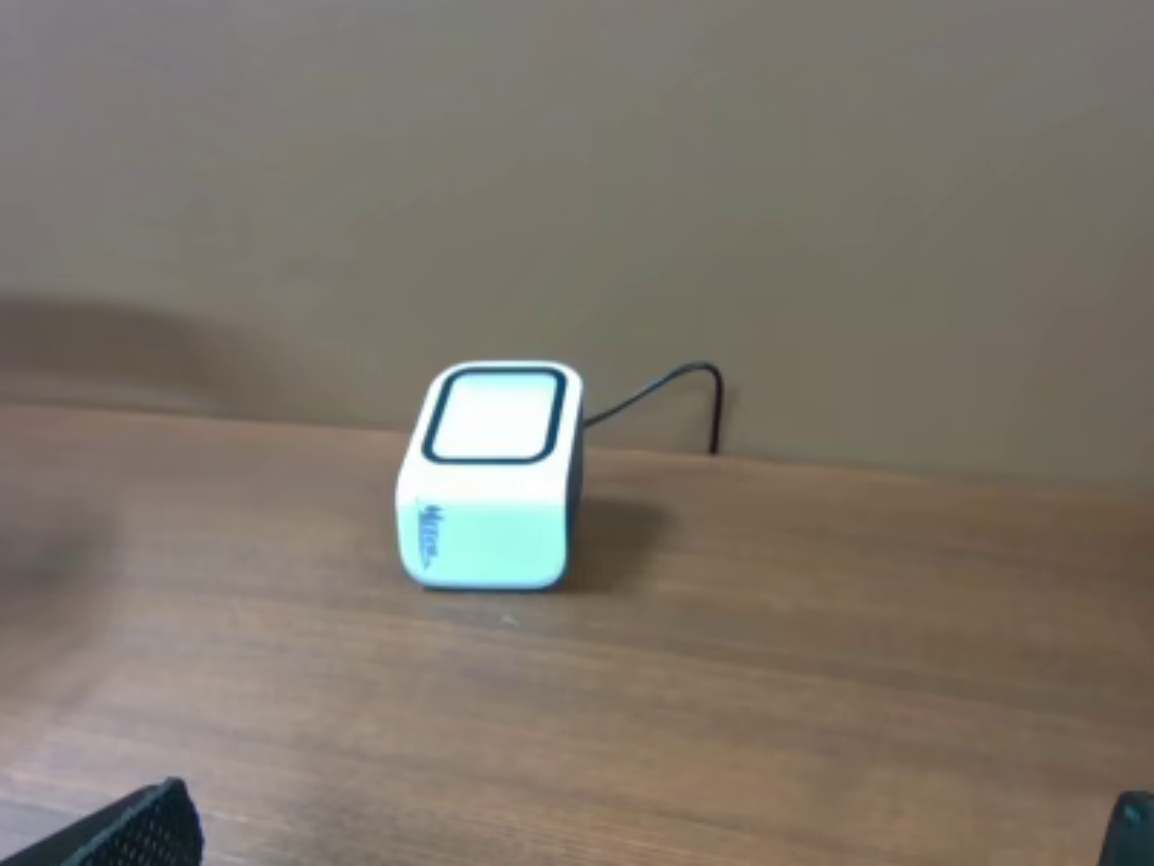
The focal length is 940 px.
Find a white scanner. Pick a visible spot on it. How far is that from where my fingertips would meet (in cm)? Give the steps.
Where the fingertips would meet: at (646, 834), depth ≈ 9.5 cm
White scanner: at (489, 489), depth ≈ 47.6 cm
Ahead = object depth − fingertip depth = 47.6 − 9.5 = 38.1 cm
Right of the fingertips ≈ -8.1 cm
Down from the fingertips ≈ -3.6 cm
Distance = √(ahead² + right² + down²) = √(38.1² + (-8.1)² + (-3.6)²) = 39.1 cm
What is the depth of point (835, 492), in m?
0.593
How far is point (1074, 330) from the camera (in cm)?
56.1
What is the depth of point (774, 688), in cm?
41.6
